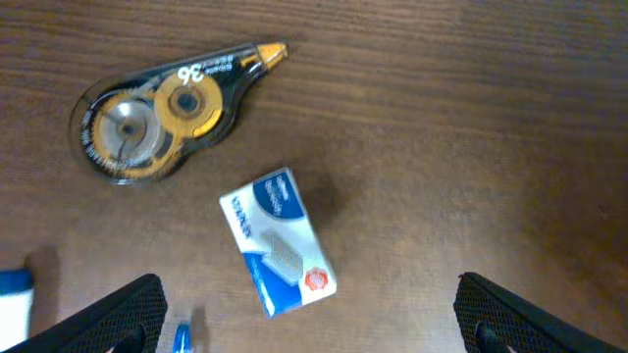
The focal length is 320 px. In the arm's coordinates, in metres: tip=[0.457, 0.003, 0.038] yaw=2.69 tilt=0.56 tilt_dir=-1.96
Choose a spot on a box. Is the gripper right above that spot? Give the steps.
Box: at (290, 271)
Going straight down, the gripper lands at: (314, 272)
Offset right in the picture ~ -0.009 m
Offset up in the picture ~ 0.001 m
Picture right, in the arm's axes = (cos(yaw), sin(yaw)) = (cos(2.69), sin(2.69)) = (-0.900, 0.436)
Picture up, in the arm's axes = (-sin(yaw), cos(yaw)) = (-0.436, -0.900)
Move = offset right * picture right + offset up * picture up = -0.009 * (-0.900, 0.436) + 0.001 * (-0.436, -0.900) = (0.008, -0.005) m
Goal = tip + move = (0.457, 0.003) + (0.008, -0.005) = (0.465, -0.002) m
Distance to move = sqrt(0.008**2 + (-0.005)**2) = 0.009 m
Lined up (within 0.02 m)? 0.009 < 0.02, so yes
